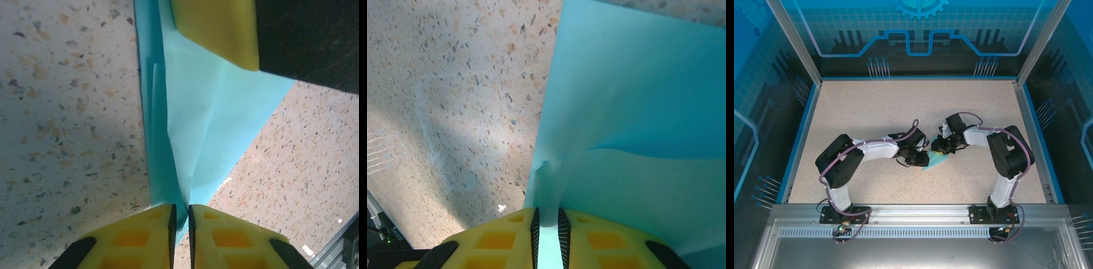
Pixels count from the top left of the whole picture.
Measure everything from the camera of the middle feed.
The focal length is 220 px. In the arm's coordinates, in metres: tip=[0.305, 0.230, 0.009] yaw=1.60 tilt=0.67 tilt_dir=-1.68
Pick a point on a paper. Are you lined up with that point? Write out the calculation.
Paper: pixel (636, 112)
Spot straight below the gripper: (551, 217)
Offset right in the image ≈ 0.029 m
Offset up in the image ≈ 0.051 m
Image right, in the arm's axes = (cos(yaw), sin(yaw)) = (cos(1.60), sin(1.60)) = (-0.029, 1.000)
Image up, in the arm's axes = (-sin(yaw), cos(yaw)) = (-1.000, -0.029)
Move = offset right × image right + offset up × image up = 0.029 × (-0.029, 1.000) + 0.051 × (-1.000, -0.029) = (-0.052, 0.028) m
Target = tip + move = (0.305, 0.230) + (-0.052, 0.028) = (0.253, 0.258) m
Distance to move = √((-0.052)² + 0.028²) = 0.059 m
Lined up (within 0.02 m)? 0.059 ≥ 0.02, so no
